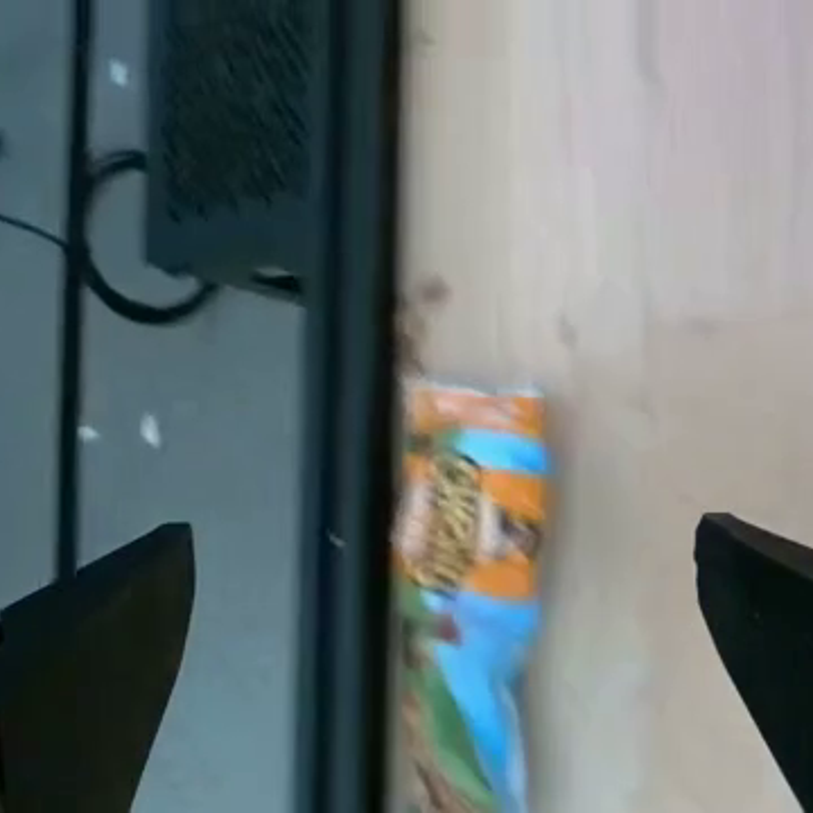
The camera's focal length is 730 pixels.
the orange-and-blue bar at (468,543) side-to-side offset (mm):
right 12
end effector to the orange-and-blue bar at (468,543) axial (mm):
49
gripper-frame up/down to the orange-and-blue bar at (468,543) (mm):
down 28
